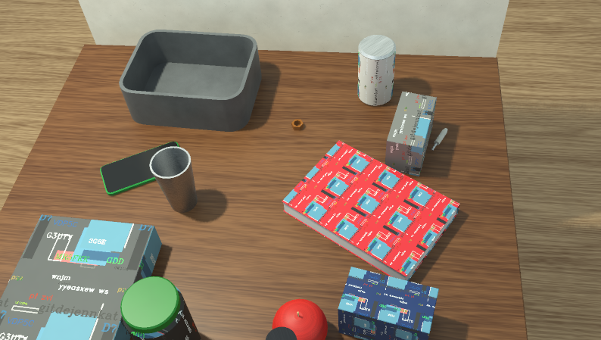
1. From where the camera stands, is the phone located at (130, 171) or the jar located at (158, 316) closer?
the jar
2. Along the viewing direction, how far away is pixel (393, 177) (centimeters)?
~104.5 centimeters
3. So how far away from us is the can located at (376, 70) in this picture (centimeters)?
~111.2 centimeters
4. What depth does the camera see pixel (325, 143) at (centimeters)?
~113.7 centimeters
